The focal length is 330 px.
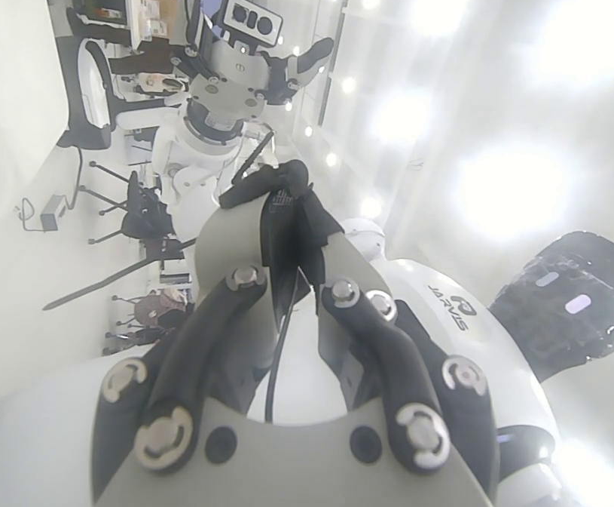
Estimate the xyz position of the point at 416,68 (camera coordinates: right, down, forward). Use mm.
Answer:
(1417, -2426, 4056)

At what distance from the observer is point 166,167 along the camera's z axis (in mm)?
407

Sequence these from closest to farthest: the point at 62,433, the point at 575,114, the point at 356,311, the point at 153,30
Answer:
1. the point at 356,311
2. the point at 62,433
3. the point at 153,30
4. the point at 575,114

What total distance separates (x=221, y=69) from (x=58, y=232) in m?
2.667

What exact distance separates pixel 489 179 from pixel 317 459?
394.0 cm

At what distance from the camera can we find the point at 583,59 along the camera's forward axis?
2.498 m

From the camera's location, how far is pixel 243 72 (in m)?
0.284

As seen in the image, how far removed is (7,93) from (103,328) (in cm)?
353.9

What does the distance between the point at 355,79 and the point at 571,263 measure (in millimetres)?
5413

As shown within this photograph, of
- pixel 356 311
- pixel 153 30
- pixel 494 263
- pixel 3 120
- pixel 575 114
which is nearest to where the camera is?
pixel 356 311

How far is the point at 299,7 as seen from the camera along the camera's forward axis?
18.980ft

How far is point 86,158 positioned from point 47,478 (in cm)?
327.7

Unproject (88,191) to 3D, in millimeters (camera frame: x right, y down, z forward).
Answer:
(-1917, -570, 2863)

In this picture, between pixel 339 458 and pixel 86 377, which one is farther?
pixel 86 377

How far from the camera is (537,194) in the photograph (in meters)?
2.993

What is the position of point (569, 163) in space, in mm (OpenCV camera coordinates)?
(2174, -771, 2726)

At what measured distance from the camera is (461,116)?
11.806 ft

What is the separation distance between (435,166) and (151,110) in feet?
10.570

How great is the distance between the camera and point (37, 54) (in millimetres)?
472

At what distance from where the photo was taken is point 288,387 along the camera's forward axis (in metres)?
0.406

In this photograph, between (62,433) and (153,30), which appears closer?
(62,433)

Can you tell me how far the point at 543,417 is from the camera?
1.377ft

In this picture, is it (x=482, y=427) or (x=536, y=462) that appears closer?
(x=482, y=427)
